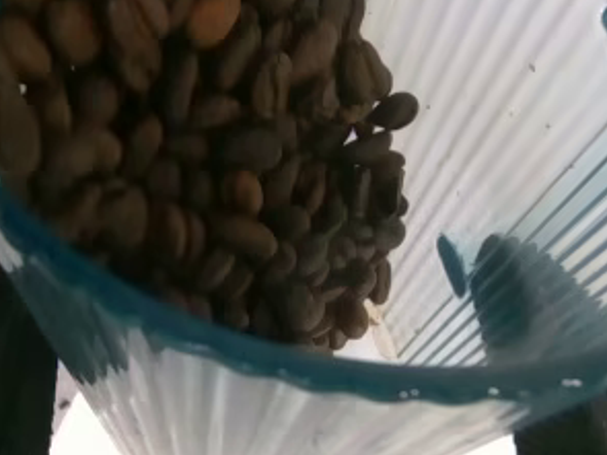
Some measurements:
What depth does the camera see the spot at pixel 171,221 at, in centimeters? Number only. 9.9
Less than 20 centimeters from the camera: is that where the spot at pixel 433,169 is? (Y/N) Y.
distance camera the spot at pixel 206,303
Give it in centimeters. Number only. 10.2
